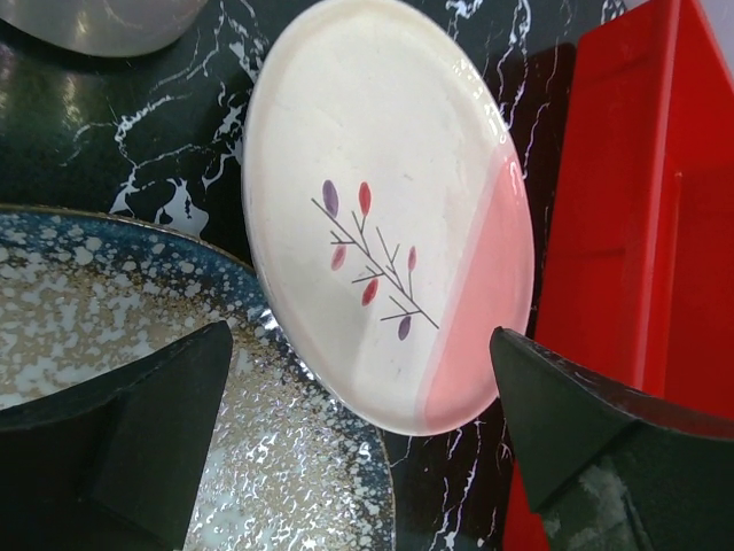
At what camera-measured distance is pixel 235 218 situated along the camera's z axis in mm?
184

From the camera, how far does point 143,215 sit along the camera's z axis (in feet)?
0.531

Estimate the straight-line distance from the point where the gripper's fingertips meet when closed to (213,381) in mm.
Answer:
48

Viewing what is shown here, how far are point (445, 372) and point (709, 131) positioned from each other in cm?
43.4

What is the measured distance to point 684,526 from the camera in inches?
2.45

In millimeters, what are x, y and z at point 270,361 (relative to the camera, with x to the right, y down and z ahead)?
(-39, 33, 179)

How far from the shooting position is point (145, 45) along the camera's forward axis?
14.9cm

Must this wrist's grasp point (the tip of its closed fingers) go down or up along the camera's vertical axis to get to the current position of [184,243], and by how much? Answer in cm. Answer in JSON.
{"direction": "up", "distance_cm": 3.1}

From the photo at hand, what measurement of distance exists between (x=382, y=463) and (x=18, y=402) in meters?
0.139

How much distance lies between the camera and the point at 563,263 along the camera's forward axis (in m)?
0.311

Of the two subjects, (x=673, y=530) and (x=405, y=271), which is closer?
(x=673, y=530)

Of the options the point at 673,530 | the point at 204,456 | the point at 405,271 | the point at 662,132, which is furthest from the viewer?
the point at 662,132

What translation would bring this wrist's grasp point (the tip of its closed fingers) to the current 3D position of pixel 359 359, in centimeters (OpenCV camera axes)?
(-0.2, 1.4, 3.5)

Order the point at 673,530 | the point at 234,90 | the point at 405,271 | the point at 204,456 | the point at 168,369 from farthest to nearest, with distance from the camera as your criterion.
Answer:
the point at 405,271, the point at 234,90, the point at 204,456, the point at 168,369, the point at 673,530

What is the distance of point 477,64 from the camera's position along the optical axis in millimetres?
288

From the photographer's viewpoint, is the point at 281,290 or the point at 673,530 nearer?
the point at 673,530

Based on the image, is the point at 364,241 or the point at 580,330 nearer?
the point at 364,241

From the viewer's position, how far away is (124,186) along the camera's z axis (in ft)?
0.517

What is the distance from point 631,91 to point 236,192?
0.281 meters

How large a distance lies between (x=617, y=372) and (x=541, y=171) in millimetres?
157

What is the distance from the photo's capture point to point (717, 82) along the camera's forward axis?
0.394 m

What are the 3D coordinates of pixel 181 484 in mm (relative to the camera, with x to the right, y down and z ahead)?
(-46, 51, 110)

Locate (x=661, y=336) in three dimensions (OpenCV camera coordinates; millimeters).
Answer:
(313, 61, 474)

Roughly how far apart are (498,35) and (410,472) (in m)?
0.288

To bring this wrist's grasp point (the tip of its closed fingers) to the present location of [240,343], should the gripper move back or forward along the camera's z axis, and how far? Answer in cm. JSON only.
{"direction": "forward", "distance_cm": 2.3}

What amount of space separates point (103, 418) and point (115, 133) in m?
0.118

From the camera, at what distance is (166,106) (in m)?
0.167
